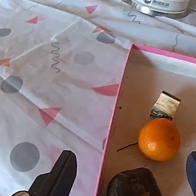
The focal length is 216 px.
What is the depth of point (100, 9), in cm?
39.5
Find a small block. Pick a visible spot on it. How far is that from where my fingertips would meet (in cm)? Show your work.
Where the fingertips would meet: at (130, 153), depth ≈ 13.1 cm
Small block: at (165, 104), depth ≈ 21.7 cm
Forward = object depth - fingertip depth = 21.7 - 13.1 = 8.6 cm
Right of the fingertips ≈ 3.5 cm
Down from the fingertips ≈ -2.7 cm
Distance = sqrt(forward^2 + right^2 + down^2) = sqrt(8.6^2 + 3.5^2 + (-2.7)^2) = 9.7 cm
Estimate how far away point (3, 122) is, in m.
0.195
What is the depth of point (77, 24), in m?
0.342
